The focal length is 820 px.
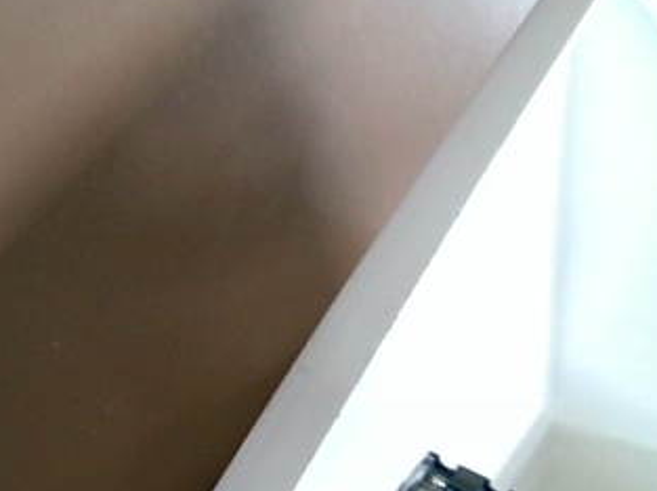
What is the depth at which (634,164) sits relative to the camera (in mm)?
251

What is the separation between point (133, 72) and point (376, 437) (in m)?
0.12

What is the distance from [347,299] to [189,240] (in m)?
0.10

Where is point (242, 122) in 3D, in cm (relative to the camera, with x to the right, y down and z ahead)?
(-2.6, -3.6, 23.7)

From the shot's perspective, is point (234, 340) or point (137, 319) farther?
point (234, 340)

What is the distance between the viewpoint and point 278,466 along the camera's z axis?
134mm

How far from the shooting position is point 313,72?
0.833 feet

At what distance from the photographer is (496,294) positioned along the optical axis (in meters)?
0.27

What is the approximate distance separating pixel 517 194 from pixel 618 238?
0.06 meters

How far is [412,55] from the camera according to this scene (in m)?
0.29

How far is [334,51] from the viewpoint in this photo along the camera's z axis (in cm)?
25.8

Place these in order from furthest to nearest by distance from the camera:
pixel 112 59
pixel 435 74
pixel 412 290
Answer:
pixel 435 74
pixel 112 59
pixel 412 290

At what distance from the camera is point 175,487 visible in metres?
0.31

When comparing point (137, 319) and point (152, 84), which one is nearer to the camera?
point (152, 84)

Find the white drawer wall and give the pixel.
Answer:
[418, 322]

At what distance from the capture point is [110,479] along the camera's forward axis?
0.27 meters

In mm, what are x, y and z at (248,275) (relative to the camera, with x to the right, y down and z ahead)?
(-28, 11, 278)

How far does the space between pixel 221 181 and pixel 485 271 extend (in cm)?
8.5
